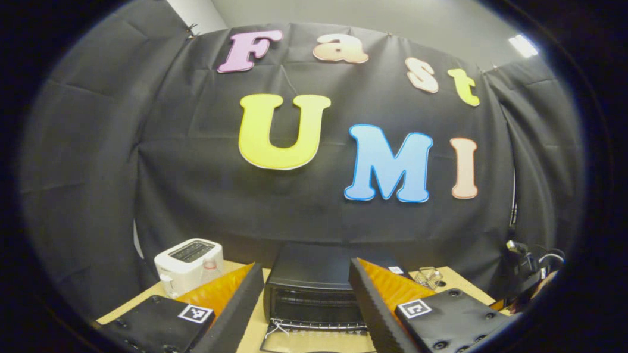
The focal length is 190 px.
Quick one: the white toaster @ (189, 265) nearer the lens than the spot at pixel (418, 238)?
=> Yes
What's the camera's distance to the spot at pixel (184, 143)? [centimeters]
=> ~65.1 cm
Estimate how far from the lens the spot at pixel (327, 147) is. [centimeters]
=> ~69.4 cm
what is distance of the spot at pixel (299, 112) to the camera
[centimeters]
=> ~72.7 cm
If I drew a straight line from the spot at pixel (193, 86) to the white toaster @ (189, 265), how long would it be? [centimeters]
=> ~85.8 cm
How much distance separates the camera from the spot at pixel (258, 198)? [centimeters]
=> ~67.4 cm
